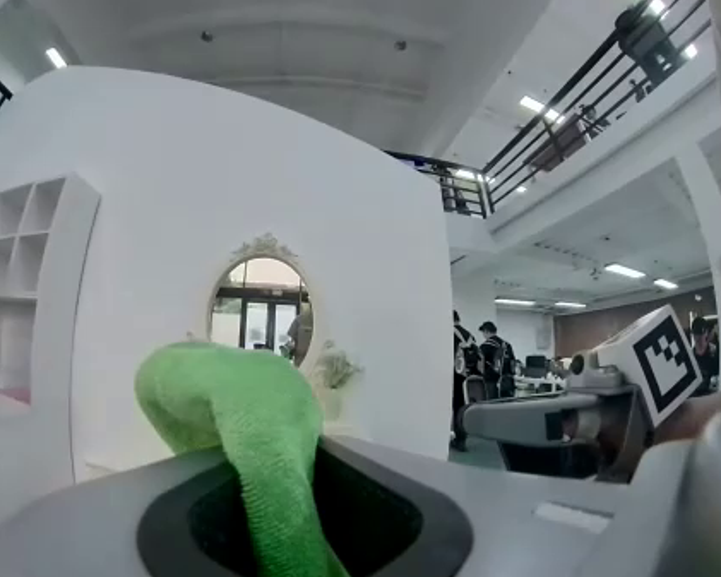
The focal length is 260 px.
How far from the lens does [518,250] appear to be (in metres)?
3.660

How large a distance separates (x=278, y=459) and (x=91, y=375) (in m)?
1.479

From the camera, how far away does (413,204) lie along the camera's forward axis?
56.27 inches

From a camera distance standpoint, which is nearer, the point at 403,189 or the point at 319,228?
the point at 319,228

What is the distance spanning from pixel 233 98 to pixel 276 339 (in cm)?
152.2

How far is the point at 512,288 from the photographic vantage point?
232.08 inches

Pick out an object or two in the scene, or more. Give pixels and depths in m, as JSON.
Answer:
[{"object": "green cloth", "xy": [262, 476], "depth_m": 0.062}]

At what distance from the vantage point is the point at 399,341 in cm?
121.6

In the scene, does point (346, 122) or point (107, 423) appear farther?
point (346, 122)

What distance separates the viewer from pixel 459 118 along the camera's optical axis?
4.067 meters

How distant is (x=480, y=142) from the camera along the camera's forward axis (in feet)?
15.612

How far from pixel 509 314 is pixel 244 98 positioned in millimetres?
6814

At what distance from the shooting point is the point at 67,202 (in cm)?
73.4

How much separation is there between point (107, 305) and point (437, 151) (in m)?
5.465

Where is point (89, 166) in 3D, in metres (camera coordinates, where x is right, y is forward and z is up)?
(-1.593, 0.976, 0.819)

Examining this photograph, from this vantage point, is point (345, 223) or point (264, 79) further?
point (264, 79)

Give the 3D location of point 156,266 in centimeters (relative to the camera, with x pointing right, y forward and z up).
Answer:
(-94.6, 97.7, 12.5)

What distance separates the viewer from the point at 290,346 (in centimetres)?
107.5
